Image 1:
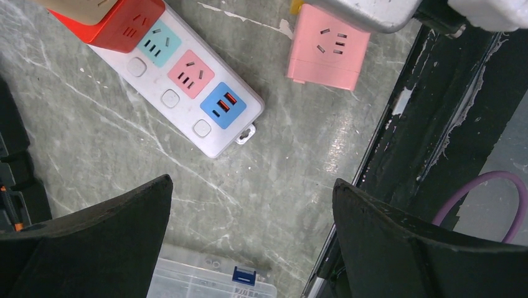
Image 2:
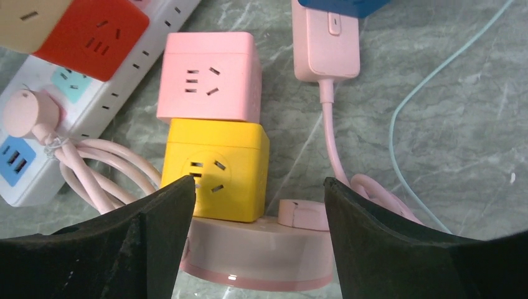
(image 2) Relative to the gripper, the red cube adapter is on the left.
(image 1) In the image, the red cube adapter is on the left.
